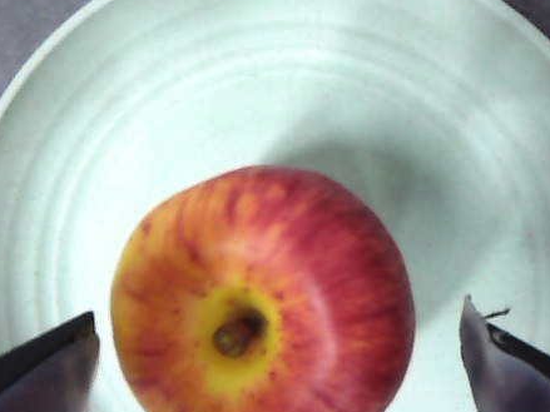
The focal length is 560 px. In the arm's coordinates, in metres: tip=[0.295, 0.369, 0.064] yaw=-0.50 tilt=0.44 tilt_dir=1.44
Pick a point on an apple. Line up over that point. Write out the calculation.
Apple: pixel (262, 321)
Going straight down, the gripper lands at: (283, 327)
Offset right in the image ≈ -0.003 m
Offset up in the image ≈ 0.003 m
Image right, in the arm's axes = (cos(yaw), sin(yaw)) = (cos(-0.50), sin(-0.50)) = (0.878, -0.479)
Image up, in the arm's axes = (-sin(yaw), cos(yaw)) = (0.479, 0.878)
Move = offset right * image right + offset up * image up = -0.003 * (0.878, -0.479) + 0.003 * (0.479, 0.878) = (-0.001, 0.004) m
Goal = tip + move = (0.295, 0.369) + (-0.001, 0.004) = (0.294, 0.373) m
Length of the move = sqrt((-0.001)^2 + 0.004^2) = 0.004 m
Lined up already (within 0.02 m)? 0.004 < 0.02, so yes
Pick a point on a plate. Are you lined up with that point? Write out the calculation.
Plate: pixel (474, 119)
Going straight down, the gripper lands at: (283, 327)
Offset right in the image ≈ 0.051 m
Offset up in the image ≈ 0.059 m
Image right, in the arm's axes = (cos(yaw), sin(yaw)) = (cos(-0.50), sin(-0.50)) = (0.878, -0.479)
Image up, in the arm's axes = (-sin(yaw), cos(yaw)) = (0.479, 0.878)
Move = offset right * image right + offset up * image up = 0.051 * (0.878, -0.479) + 0.059 * (0.479, 0.878) = (0.073, 0.027) m
Goal = tip + move = (0.295, 0.369) + (0.073, 0.027) = (0.368, 0.396) m
Length of the move = sqrt(0.073^2 + 0.027^2) = 0.078 m
Lined up (within 0.02 m)? 0.078 >= 0.02, so no
